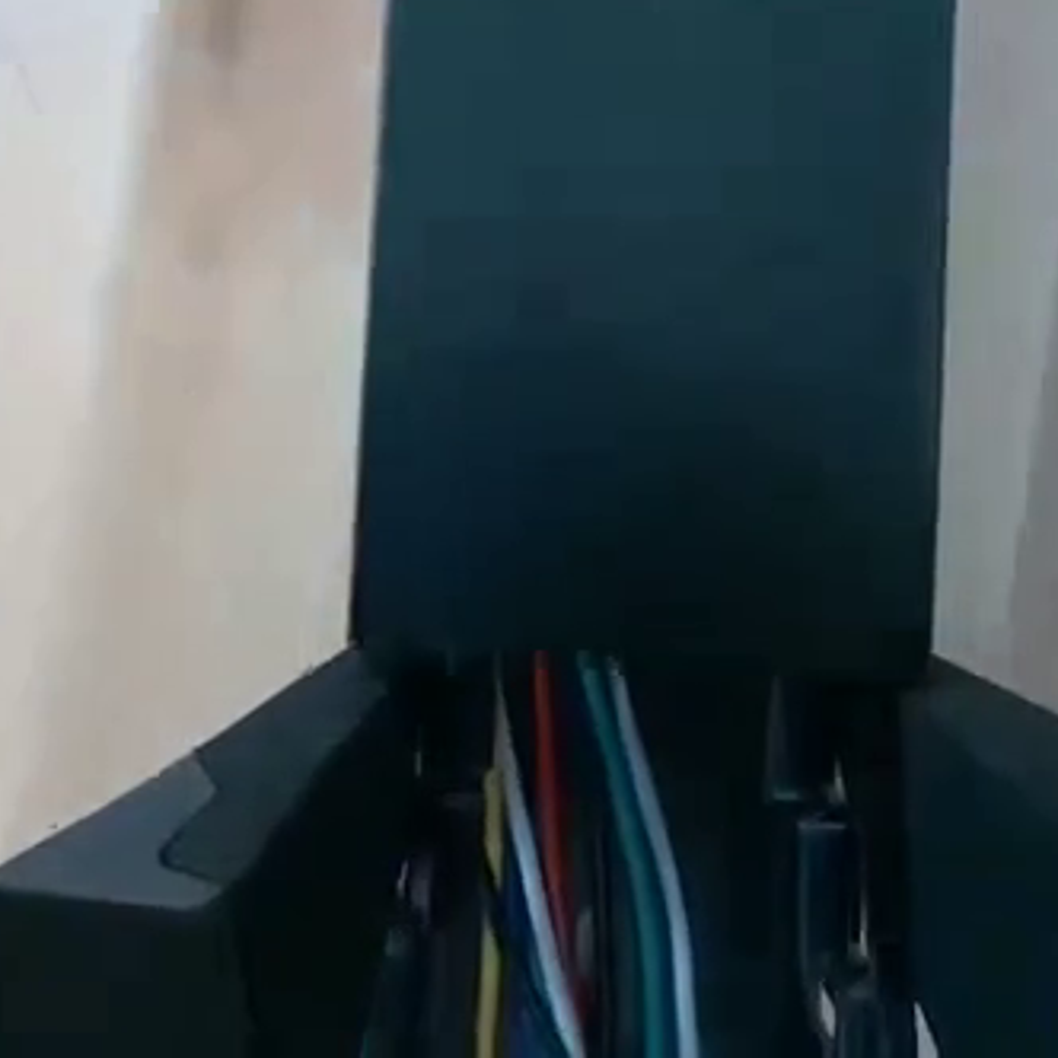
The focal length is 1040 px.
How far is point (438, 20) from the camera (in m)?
0.090
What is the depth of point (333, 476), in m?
0.153
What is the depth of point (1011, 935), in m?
0.073
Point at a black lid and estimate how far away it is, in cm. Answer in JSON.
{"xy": [654, 403], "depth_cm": 8.7}
